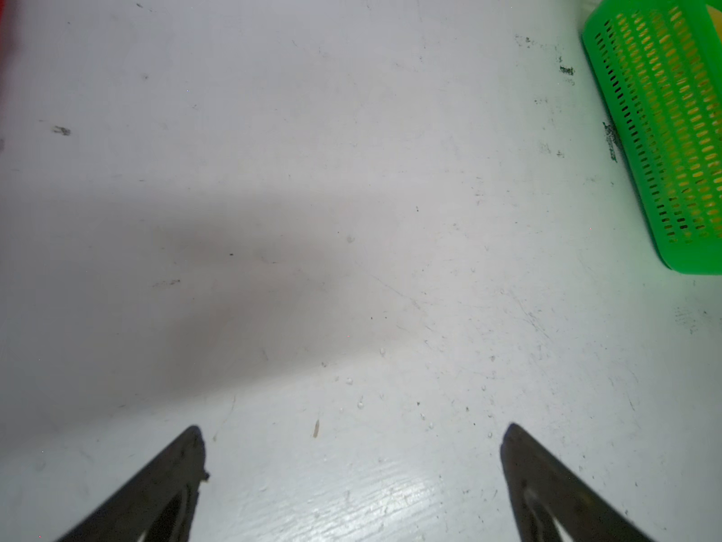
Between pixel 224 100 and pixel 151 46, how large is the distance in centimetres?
4.6

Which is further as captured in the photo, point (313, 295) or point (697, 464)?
point (697, 464)

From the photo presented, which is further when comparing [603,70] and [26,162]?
[603,70]

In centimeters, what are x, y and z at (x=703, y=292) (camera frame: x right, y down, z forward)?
(41.7, 2.4, 38.5)

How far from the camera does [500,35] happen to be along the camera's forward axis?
0.31m

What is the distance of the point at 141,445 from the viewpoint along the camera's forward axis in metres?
0.14

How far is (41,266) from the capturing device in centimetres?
13.3

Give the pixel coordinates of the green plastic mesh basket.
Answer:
[671,140]

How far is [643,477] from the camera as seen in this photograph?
10.83 inches

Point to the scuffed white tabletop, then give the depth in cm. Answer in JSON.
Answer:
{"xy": [342, 140], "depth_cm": 21.0}

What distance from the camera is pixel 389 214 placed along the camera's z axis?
0.707 ft

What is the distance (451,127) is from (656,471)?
1.113ft

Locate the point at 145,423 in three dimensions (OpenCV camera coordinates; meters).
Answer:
(-0.100, 0.066, 0.139)

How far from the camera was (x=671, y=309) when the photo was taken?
34.7 centimetres

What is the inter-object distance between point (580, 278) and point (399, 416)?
0.729 ft

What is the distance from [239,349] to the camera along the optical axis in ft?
0.53

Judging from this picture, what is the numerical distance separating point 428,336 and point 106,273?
18.5cm

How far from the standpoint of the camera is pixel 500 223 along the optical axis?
26.1 centimetres

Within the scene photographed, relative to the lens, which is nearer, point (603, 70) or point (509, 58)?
point (509, 58)
